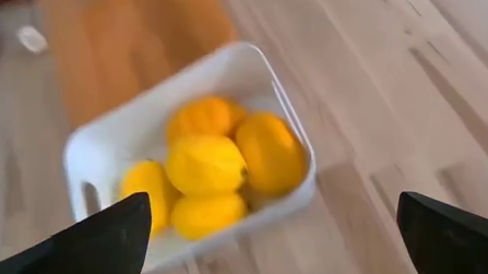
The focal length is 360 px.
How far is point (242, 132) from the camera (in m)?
0.298
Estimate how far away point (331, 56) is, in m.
0.357
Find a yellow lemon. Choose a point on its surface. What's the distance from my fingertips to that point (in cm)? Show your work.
Where the fingertips would meet: pixel (284, 208), depth ≈ 10.9 cm
Yellow lemon: pixel (203, 215), depth ≈ 28.9 cm
Forward = object depth − fingertip depth = 28.9 − 10.9 = 18.0 cm
Right of the fingertips ≈ -4.8 cm
Down from the fingertips ≈ 3.7 cm
Total distance = √(forward² + right² + down²) = √(18.0² + (-4.8)² + 3.7²) = 19.0 cm
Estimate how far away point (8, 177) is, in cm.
43.8
